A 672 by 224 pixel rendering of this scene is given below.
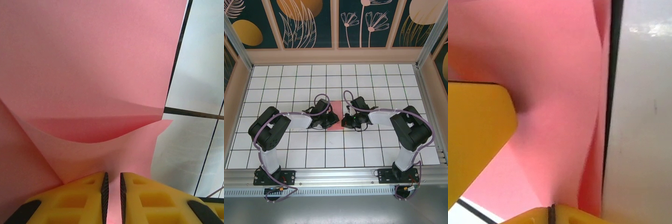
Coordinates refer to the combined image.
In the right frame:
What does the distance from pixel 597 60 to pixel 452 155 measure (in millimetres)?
45

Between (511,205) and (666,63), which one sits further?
(511,205)

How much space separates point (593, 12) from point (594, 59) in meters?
0.01

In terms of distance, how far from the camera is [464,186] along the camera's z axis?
0.245 ft

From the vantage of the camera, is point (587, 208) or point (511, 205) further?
point (511, 205)

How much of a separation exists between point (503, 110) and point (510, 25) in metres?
0.03

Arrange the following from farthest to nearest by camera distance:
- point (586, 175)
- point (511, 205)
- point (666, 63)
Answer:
point (511, 205) → point (586, 175) → point (666, 63)

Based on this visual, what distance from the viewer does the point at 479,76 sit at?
4.22 inches

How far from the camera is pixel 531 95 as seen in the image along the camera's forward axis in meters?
0.10

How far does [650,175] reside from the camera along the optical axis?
0.08 m

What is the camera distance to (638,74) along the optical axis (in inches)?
2.93

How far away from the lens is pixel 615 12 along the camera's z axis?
0.242 ft

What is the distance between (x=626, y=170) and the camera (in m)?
0.08

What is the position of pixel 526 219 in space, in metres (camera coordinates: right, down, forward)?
(-0.009, 0.030, 0.081)

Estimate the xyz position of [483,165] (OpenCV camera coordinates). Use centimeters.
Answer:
(-2.1, 1.5, 8.0)

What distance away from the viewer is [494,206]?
12.6 centimetres
